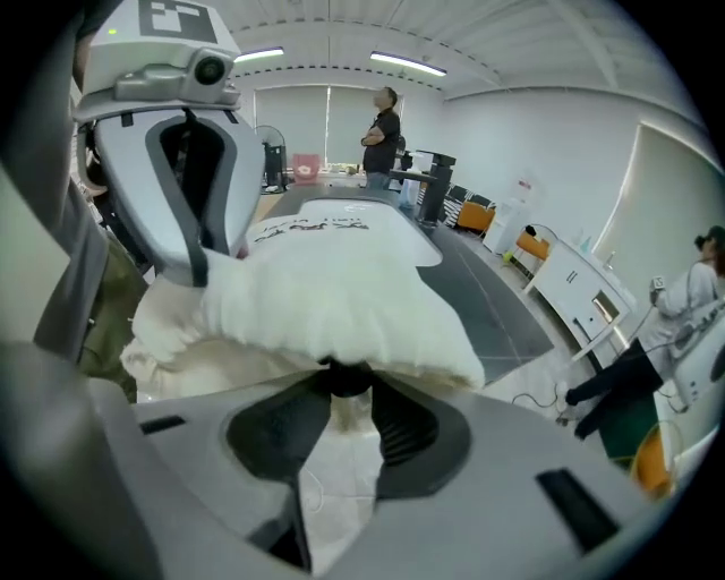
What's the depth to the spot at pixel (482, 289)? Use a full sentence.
Measured from the camera, the spot at pixel (482, 289) is 0.24 m away.
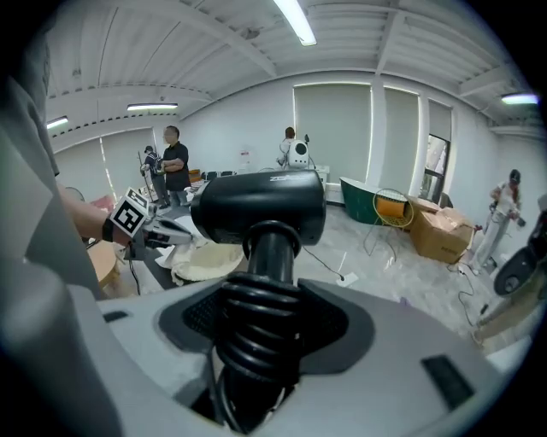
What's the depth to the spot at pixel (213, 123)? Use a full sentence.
Measured from the camera, the spot at pixel (213, 123) is 3.05 m away.
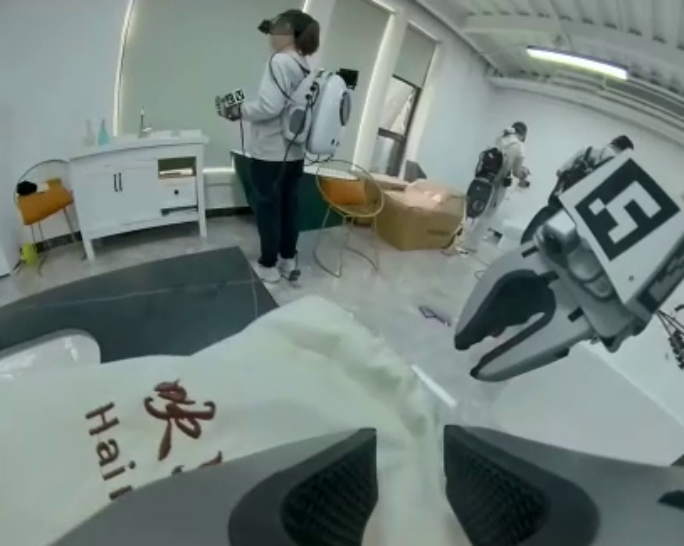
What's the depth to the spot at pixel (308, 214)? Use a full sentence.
Measured from the camera, the spot at pixel (308, 214) is 2.46 m away.
